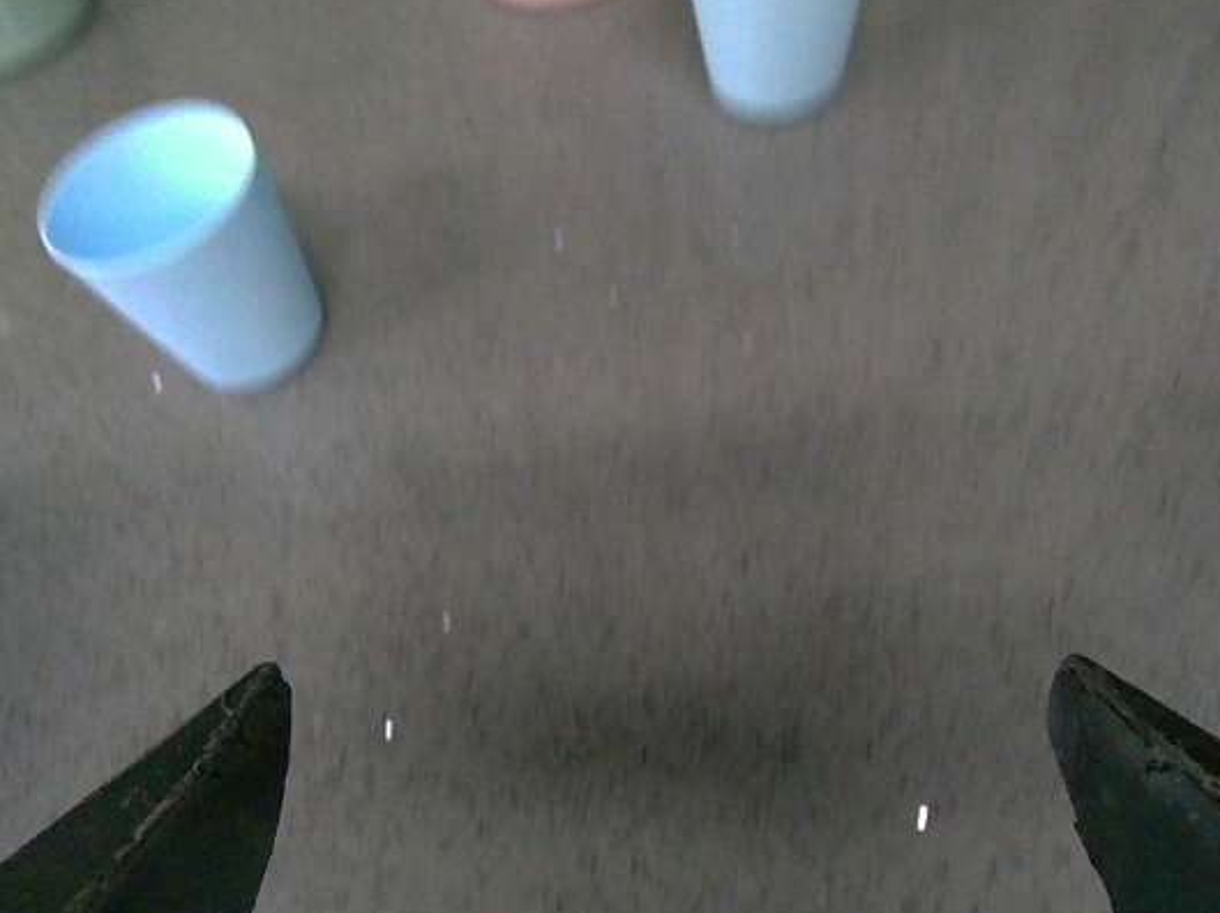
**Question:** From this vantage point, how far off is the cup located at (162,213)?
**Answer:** 35.0 centimetres.

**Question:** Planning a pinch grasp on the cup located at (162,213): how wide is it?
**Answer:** 6.5 centimetres.

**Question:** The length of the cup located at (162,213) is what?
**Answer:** 10.6 centimetres.

